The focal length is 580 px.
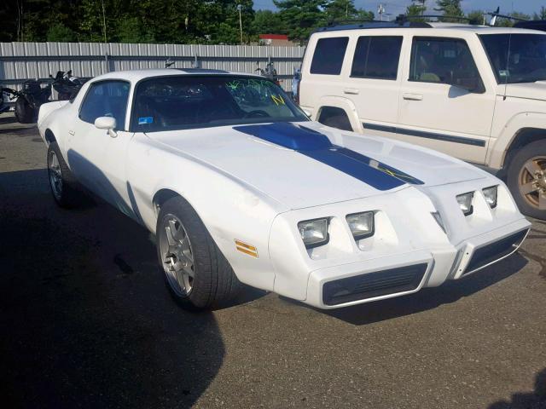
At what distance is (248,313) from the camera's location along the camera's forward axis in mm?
3555

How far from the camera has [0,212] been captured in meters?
5.78

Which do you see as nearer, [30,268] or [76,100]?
[30,268]

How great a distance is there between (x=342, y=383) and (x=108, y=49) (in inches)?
609

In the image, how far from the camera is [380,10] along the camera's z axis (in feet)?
28.3

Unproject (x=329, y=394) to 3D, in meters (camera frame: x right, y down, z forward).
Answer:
(0.26, 0.88, 2.71)

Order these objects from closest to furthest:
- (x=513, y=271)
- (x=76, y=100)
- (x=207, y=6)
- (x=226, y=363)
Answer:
(x=226, y=363) → (x=513, y=271) → (x=76, y=100) → (x=207, y=6)

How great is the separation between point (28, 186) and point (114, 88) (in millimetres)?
2749

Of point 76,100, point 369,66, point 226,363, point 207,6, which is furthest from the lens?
point 207,6

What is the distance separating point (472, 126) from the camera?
5.85 m

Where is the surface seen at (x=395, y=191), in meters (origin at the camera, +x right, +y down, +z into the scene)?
(0.68, -0.07, 3.22)

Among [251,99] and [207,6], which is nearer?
[251,99]

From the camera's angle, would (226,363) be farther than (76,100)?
No

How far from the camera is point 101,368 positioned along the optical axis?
2.94 metres

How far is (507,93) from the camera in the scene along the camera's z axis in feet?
18.3

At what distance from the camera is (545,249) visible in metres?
4.78

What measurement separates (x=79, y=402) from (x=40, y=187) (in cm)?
469

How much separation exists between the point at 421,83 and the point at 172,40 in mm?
28340

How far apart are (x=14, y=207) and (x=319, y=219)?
4.18 m

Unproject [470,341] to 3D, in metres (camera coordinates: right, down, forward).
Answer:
(1.09, 0.75, 3.21)

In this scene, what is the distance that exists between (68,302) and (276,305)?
52.3 inches

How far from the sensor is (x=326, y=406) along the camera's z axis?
2623mm

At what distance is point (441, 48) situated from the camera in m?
6.21
